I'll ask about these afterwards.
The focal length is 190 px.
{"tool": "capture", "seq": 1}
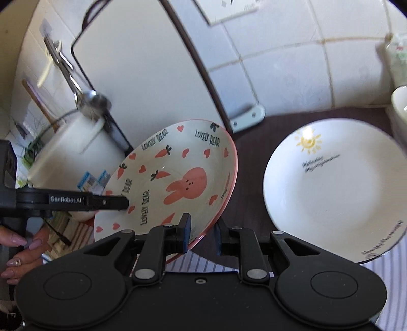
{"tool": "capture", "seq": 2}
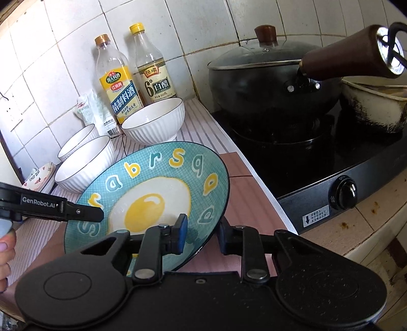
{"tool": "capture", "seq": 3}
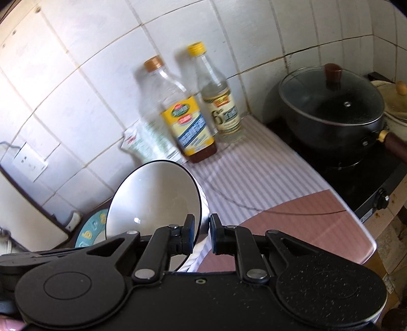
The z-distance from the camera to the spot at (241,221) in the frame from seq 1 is 0.231 metres.
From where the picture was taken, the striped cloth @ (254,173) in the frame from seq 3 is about 0.382 metres away.
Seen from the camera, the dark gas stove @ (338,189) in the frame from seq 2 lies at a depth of 0.211 metres.
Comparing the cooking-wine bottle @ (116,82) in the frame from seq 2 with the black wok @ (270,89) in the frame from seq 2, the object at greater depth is the cooking-wine bottle.
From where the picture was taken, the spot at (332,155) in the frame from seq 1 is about 0.195 metres away.
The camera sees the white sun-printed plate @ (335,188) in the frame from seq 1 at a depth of 0.169 metres.
